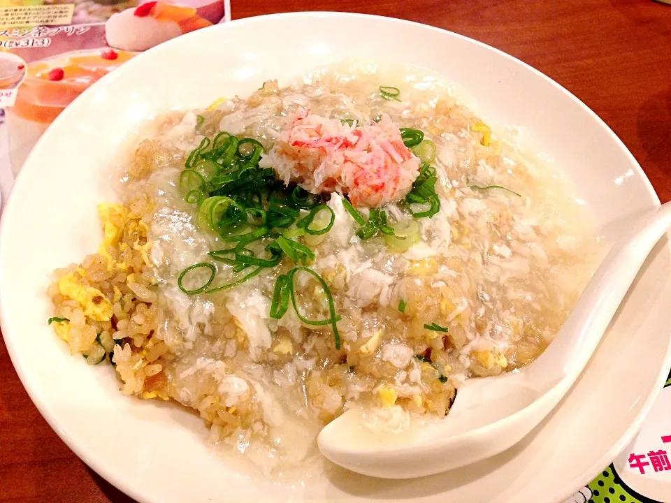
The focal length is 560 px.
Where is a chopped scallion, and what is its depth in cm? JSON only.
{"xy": [494, 187], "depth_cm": 21.8}
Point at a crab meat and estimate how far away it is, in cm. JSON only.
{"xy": [345, 159], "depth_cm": 18.3}
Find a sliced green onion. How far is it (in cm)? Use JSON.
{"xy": [328, 300], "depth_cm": 17.4}
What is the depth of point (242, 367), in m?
0.179
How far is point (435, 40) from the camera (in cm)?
25.8
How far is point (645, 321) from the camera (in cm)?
18.0
